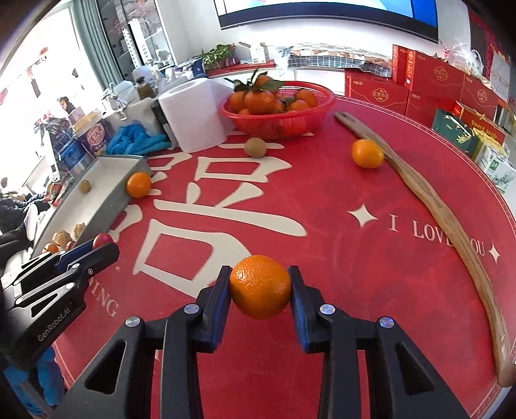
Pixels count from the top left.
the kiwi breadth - 29 millimetres.
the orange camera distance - 92 millimetres.
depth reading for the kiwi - 226 millimetres.
